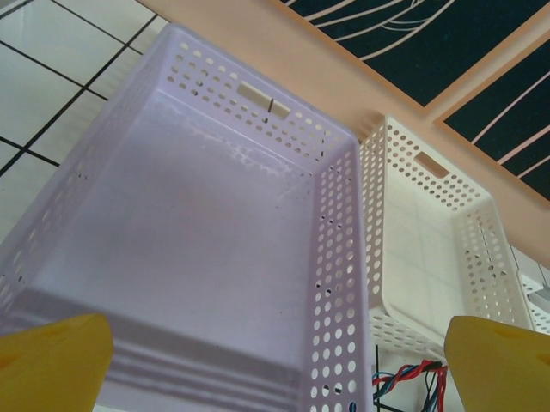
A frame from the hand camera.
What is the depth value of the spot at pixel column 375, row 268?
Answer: It's 34 cm away.
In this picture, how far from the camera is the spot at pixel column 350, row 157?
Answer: The camera is 41 cm from the spot at pixel column 350, row 157.
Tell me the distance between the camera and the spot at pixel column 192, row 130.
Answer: I'd say 40 cm.
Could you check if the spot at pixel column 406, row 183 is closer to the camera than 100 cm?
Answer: Yes
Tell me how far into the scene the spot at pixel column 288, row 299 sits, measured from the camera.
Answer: Estimated at 35 cm.
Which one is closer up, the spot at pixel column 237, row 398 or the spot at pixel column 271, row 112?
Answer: The spot at pixel column 237, row 398 is nearer.
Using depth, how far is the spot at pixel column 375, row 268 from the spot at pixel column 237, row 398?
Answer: 17 cm or so.
